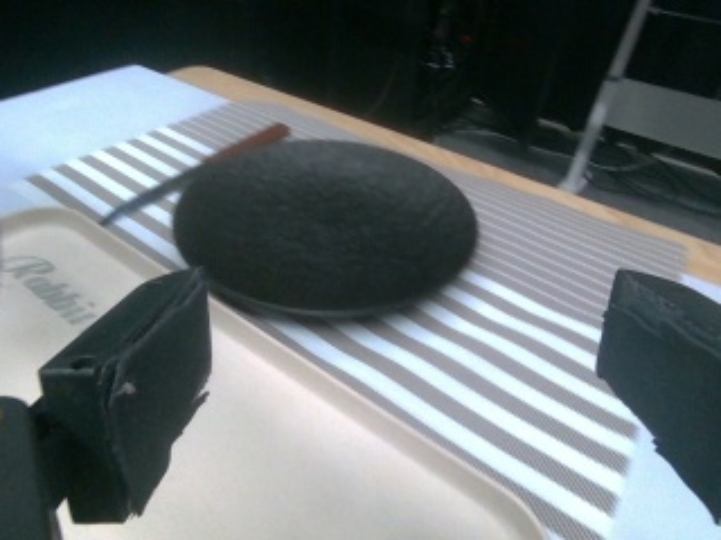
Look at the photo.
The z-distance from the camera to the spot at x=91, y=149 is 0.428 m.
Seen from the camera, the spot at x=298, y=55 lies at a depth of 1.491 m.
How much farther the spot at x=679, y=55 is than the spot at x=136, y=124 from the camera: 1.084 m.
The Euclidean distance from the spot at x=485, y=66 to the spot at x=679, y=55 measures 0.665 m.
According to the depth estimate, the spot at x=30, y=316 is 0.273 m from the camera.
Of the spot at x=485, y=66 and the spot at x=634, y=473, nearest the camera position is the spot at x=634, y=473.
